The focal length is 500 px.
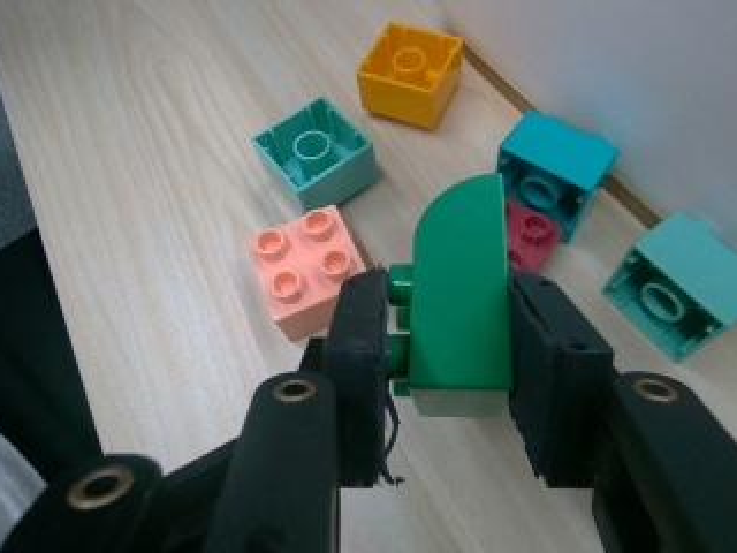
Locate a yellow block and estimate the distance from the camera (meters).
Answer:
(408,74), 0.189 meters

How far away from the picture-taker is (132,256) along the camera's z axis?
0.624 feet

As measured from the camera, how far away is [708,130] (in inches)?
4.81

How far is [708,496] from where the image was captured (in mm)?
48

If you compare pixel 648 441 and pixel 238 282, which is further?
pixel 238 282

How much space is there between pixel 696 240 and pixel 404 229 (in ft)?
0.302

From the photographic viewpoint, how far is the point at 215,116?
0.719 ft

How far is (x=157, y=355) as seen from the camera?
17.1cm

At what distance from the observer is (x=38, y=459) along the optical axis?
232 millimetres

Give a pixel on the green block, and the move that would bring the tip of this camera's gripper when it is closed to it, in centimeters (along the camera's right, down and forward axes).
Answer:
[464, 296], offset (0.2, -0.3, -1.6)

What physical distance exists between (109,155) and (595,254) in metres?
0.197

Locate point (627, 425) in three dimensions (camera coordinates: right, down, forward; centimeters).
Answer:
(3.3, 1.9, 6.1)

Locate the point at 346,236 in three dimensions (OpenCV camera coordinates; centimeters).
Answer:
(-0.7, -1.3, 15.9)

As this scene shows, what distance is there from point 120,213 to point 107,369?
0.064m

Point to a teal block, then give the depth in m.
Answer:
(556, 167), 0.148 m

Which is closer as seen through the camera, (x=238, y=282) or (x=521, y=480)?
(x=521, y=480)

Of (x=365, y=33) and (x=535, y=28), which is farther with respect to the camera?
(x=365, y=33)

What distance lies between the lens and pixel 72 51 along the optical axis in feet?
0.820

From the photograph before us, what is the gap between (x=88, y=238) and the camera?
197 mm

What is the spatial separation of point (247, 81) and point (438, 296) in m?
0.173

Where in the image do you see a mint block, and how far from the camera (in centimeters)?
(316,150), 18.4 centimeters

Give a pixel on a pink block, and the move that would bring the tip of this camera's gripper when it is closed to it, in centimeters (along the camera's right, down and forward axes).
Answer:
[305, 270], offset (-3.5, -0.8, 4.5)
